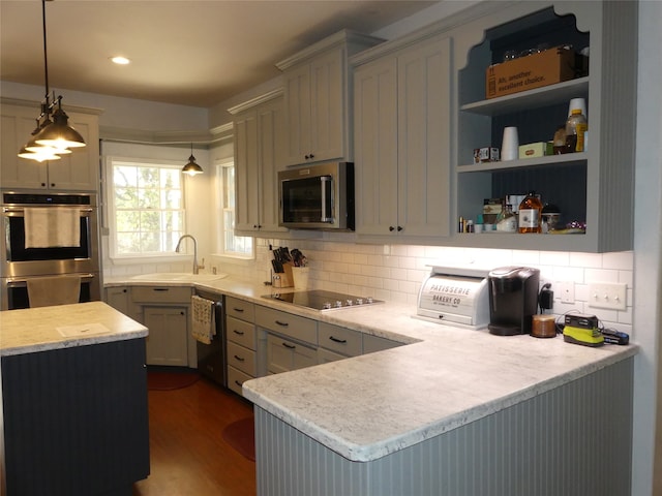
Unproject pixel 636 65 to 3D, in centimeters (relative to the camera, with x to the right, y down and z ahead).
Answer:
(128, -77, 213)

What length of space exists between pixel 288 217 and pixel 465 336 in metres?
1.75

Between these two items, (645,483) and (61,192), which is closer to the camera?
(645,483)

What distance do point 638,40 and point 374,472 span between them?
204 cm

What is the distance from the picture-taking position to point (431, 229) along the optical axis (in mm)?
2652

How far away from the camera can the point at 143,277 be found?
5.01 metres

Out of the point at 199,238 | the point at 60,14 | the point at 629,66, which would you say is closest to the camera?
the point at 629,66

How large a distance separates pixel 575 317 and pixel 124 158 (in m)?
4.51

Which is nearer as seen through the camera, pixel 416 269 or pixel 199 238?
pixel 416 269

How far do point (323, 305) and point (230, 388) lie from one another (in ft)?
4.53

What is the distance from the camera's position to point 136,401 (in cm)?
261

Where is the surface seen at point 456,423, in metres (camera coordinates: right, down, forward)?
(0.35, 0.49, 1.42)

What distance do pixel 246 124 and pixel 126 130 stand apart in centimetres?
152

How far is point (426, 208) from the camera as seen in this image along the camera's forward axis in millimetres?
2674

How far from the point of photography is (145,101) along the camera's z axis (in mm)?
5227

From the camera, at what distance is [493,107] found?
2.46 metres

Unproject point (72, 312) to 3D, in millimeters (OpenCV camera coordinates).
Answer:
(-1511, 379, 2977)

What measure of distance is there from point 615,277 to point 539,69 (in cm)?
97

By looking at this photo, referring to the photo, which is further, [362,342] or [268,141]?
[268,141]

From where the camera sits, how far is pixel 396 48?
2787 mm

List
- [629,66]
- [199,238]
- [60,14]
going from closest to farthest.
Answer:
[629,66] < [60,14] < [199,238]

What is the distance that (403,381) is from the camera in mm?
1696

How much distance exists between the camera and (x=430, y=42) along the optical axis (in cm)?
259
